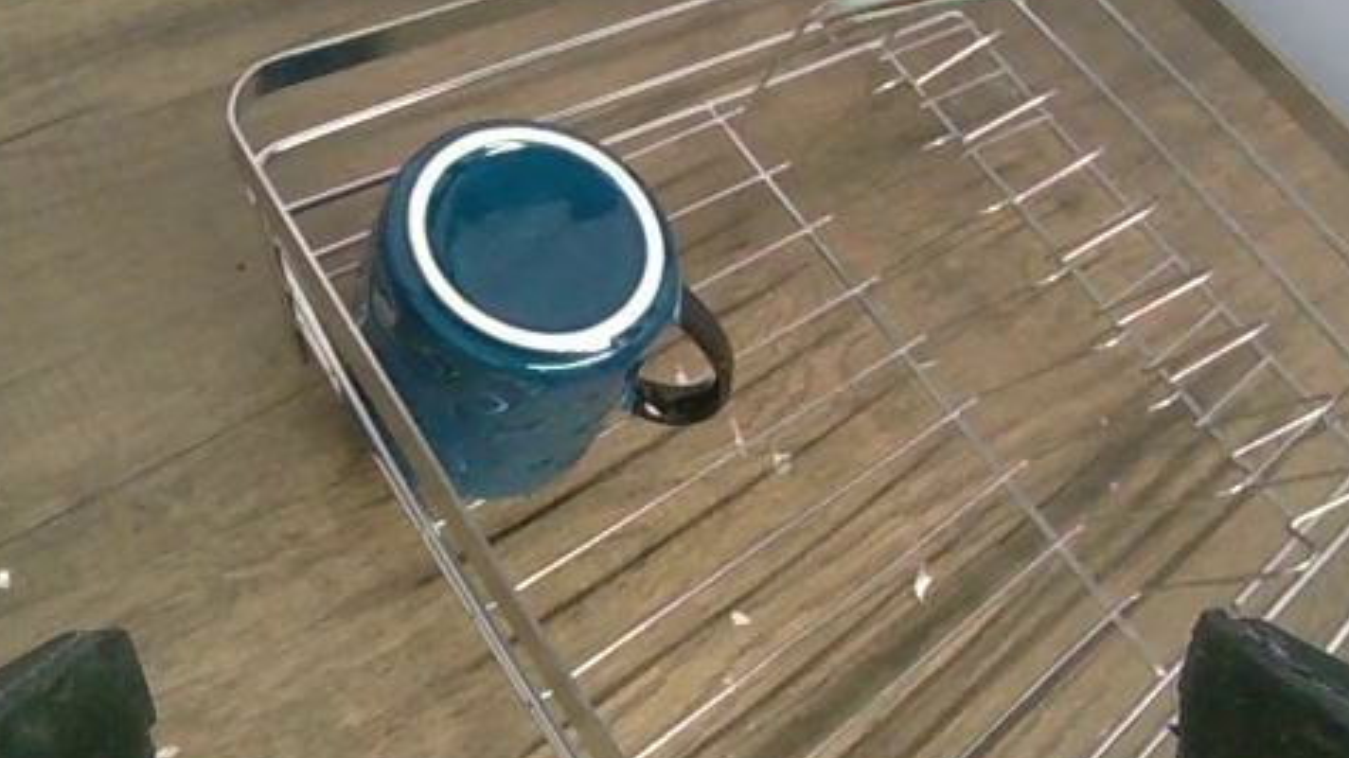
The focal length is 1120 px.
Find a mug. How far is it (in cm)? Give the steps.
Pixel: (526, 285)
Opposite edges: (443, 138), (595, 433)
Size in pixels = √((595 - 443)² + (433 - 138)²) = 332 px
Real size ≈ 9.3 cm
Depth = focal length × real size / size in pixels = 1120 × 9.3 / 332 = 31.4 cm
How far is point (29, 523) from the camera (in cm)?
32.5
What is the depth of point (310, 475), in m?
0.359
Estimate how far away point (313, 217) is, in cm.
41.0
